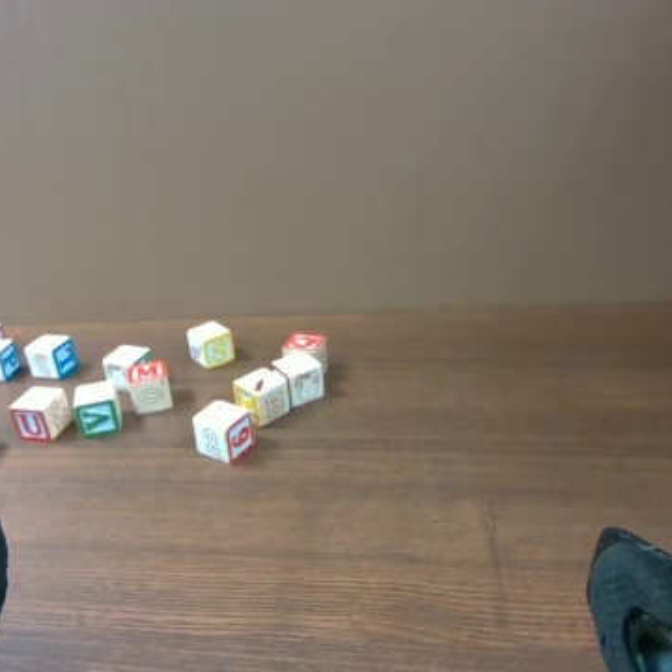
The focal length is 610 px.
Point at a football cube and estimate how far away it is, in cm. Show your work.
Location: (260, 389)
Opposite edges: (252, 373), (274, 418)
Span in pixels = sqrt((274 - 252)^2 + (418 - 373)^2) = 50 px
Physical span: about 3.8 cm
Distance = focal length * physical span / span in pixels = 610 * 3.8 / 50 = 46.4 cm
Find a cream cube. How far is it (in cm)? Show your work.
Location: (223, 422)
Opposite edges: (192, 421), (254, 442)
Span in pixels = sqrt((254 - 192)^2 + (442 - 421)^2) = 65 px
Physical span: about 4.6 cm
Distance = focal length * physical span / span in pixels = 610 * 4.6 / 65 = 43.2 cm
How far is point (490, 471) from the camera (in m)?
0.388
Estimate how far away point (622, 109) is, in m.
0.529
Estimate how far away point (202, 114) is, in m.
0.566
